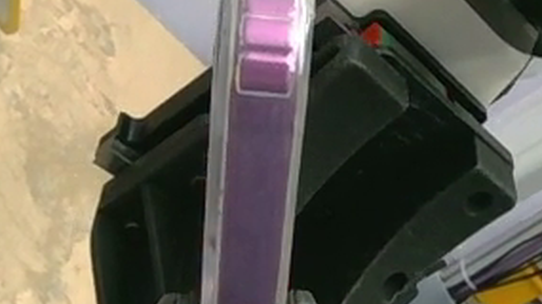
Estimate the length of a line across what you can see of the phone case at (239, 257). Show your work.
Actual size ≈ 1.1 cm
Edge pixels: (204, 254), (288, 262)
Apparent size = √((288 - 204)² + (262 - 254)²) = 84 px
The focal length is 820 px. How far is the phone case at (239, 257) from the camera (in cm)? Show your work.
Distance = focal length × actual size / apparent size = 820 × 1.1 / 84 = 10.7 cm
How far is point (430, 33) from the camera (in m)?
0.22
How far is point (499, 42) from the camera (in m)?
0.22
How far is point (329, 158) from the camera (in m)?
0.20
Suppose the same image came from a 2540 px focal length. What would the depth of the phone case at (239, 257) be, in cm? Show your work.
Distance = focal length × actual size / apparent size = 2540 × 1.1 / 84 = 33.3 cm
